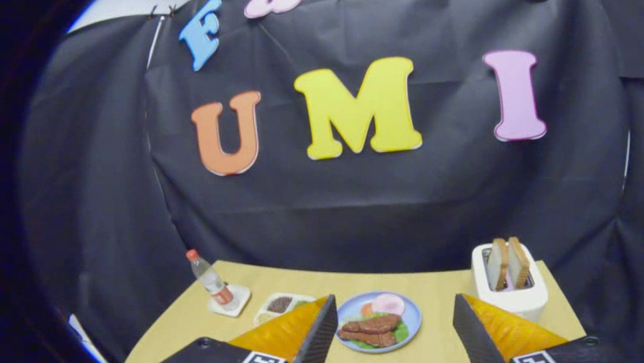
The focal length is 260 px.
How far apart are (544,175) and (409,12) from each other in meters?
0.70

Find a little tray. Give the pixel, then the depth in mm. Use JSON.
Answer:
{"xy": [279, 305], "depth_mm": 595}

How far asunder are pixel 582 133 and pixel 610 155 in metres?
0.15

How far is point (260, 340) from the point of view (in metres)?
0.09

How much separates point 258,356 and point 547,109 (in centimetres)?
82.1

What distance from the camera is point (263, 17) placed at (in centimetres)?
71.5

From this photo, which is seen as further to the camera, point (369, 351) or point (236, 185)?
point (236, 185)

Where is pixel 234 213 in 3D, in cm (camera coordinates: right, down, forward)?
(-33.7, 12.8, 91.9)

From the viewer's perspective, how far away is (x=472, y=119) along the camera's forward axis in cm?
58.5

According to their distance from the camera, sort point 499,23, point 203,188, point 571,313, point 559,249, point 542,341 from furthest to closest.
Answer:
point 203,188 → point 559,249 → point 499,23 → point 571,313 → point 542,341

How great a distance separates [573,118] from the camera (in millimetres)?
443

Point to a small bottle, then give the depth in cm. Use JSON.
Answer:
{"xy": [210, 277], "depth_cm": 57.8}

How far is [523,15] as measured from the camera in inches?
16.25

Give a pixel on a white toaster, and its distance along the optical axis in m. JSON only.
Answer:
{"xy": [510, 281], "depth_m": 0.340}

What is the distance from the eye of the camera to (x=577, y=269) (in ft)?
1.69

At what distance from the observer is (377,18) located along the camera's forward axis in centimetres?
60.0

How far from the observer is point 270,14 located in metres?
0.70

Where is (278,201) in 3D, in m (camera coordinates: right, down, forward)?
(-0.148, 0.072, 0.845)

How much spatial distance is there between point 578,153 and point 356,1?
2.868 feet

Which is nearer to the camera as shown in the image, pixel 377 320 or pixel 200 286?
pixel 377 320
